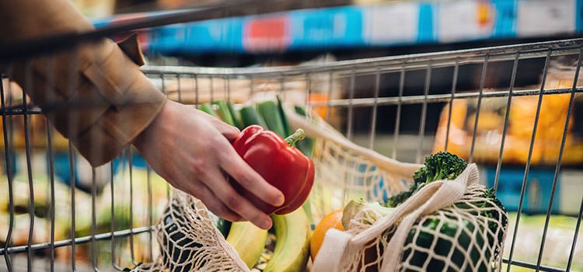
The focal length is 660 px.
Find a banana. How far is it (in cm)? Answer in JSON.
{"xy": [247, 241], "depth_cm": 76.3}
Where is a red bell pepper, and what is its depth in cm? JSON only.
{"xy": [276, 166], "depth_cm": 62.8}
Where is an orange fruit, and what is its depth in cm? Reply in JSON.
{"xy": [322, 230], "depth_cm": 74.8}
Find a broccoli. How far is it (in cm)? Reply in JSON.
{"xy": [431, 174], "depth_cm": 72.8}
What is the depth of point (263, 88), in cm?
104.0
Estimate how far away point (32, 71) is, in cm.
48.8
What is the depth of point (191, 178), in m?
0.573
